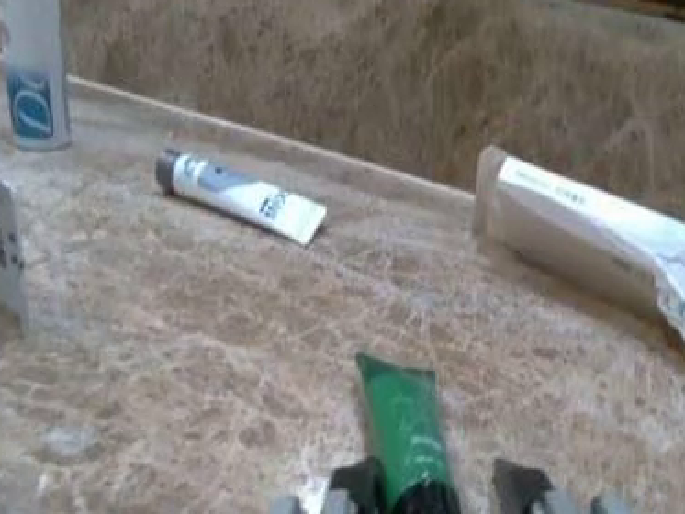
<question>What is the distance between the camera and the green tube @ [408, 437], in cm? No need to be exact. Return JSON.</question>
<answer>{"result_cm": 21}</answer>
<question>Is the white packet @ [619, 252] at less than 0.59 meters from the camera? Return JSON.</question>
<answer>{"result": true}</answer>
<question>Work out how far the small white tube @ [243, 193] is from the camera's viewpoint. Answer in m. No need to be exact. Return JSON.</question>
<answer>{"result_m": 0.40}</answer>
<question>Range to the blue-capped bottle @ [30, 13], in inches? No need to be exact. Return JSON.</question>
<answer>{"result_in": 17}</answer>
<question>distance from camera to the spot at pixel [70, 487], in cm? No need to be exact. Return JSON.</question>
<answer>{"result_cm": 22}</answer>
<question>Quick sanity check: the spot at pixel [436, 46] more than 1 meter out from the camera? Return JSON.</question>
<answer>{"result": false}</answer>
